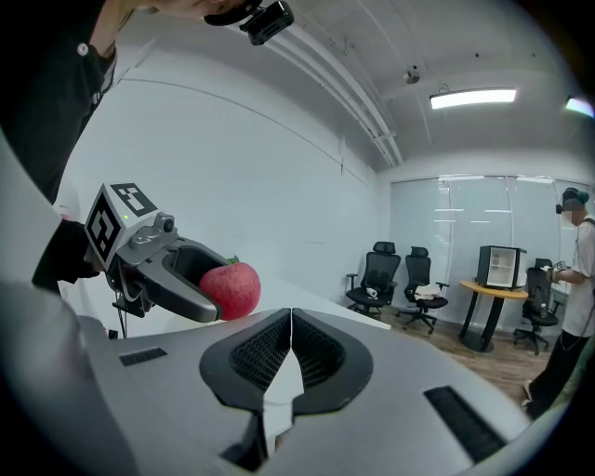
Question: In the actual world, the apple at (231, 287) is how far from point (401, 205)?
Answer: 2.91m

Question: Depth estimate for the apple at (231, 287), please.
Answer: 0.14m

Question: Where along the depth axis is point (264, 151), counting from the camera?
Answer: 1.04m

